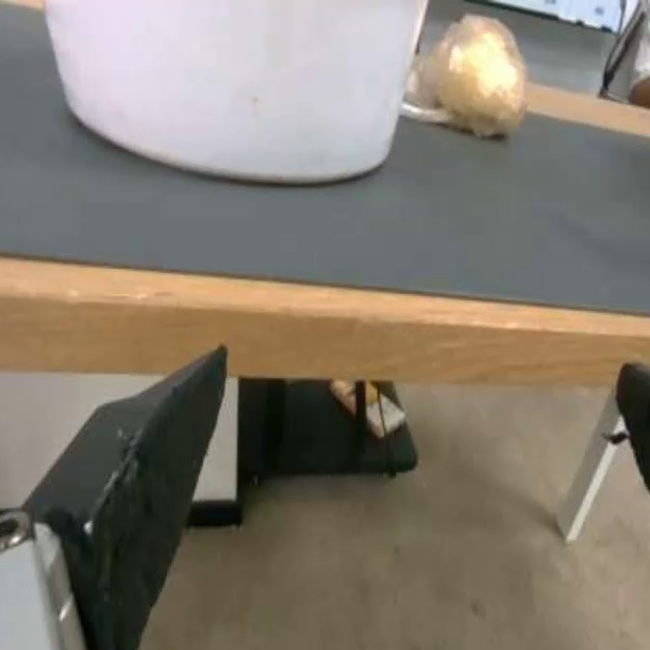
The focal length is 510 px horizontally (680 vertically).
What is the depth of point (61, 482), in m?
0.081
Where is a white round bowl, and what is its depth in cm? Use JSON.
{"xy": [267, 90], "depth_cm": 23.8}
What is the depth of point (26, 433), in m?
0.944
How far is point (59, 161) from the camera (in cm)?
24.0
